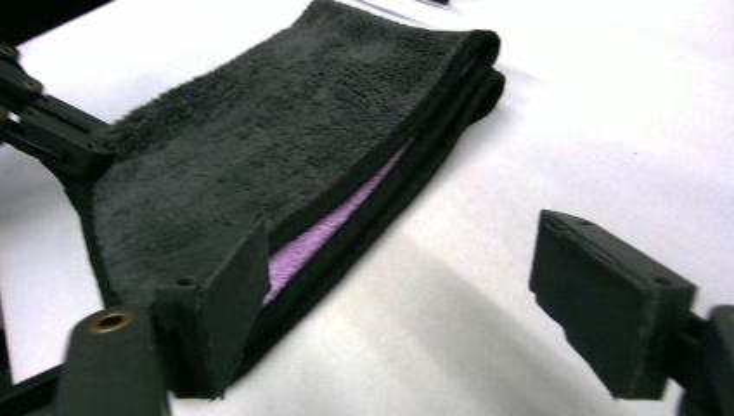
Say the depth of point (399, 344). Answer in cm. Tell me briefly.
The estimated depth of point (399, 344) from the camera is 13.5 cm.

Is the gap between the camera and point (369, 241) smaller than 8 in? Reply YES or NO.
YES

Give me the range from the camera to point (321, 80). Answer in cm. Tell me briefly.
The distance from the camera to point (321, 80) is 20.0 cm.

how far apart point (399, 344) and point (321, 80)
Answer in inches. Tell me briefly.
Going straight from point (399, 344) to point (321, 80) covers 5.4 in.

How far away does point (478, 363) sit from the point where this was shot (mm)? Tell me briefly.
Looking through the camera, point (478, 363) is about 126 mm away.

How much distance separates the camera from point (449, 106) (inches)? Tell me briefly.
Point (449, 106) is at a depth of 6.8 in.

